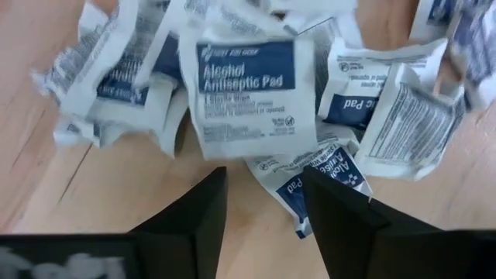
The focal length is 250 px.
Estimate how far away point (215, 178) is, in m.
0.096
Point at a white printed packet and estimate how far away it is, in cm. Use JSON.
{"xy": [417, 117], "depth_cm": 10.0}
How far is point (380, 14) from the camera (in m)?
0.110
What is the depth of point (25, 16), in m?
0.108
